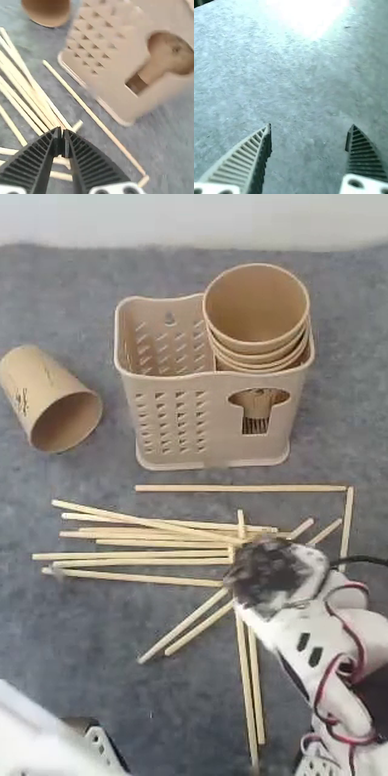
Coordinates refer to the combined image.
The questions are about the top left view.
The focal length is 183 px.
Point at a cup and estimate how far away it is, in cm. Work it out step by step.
Location: (46, 9)
Edges: (27, 13), (69, 13)
Apparent span = 69 - 27 = 42 px
True span ~ 6.8 cm
Depth = focal length * true span / apparent span = 183 * 6.8 / 42 = 29.6 cm
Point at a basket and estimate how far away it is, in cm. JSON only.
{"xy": [125, 60], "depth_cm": 19.6}
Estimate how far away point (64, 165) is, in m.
0.20
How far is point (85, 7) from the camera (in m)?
0.19
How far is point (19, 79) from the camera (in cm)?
22.7
